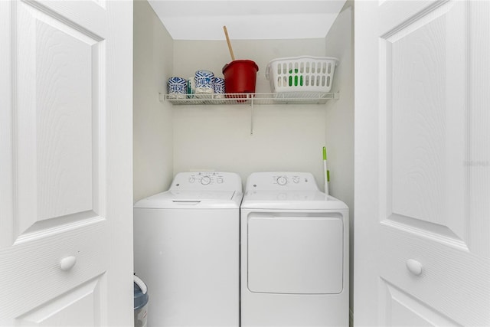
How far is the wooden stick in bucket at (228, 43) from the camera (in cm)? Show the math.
Endpoints: (224, 25), (233, 61)
Actual size ≈ 28.8 cm
Size in the image = √((233 − 224)² + (61 − 25)²) = 37 px
Focal length ≈ 230 px
Depth = focal length × actual size ÷ size in the image = 230 × 28.8 ÷ 37 = 179.0 cm
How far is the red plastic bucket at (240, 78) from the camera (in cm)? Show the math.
Endpoints: (222, 70), (258, 70)
Actual size ≈ 28.6 cm
Size in the image = 258 − 222 = 36 px
Depth = focal length × actual size ÷ size in the image = 230 × 28.6 ÷ 36 = 182.7 cm
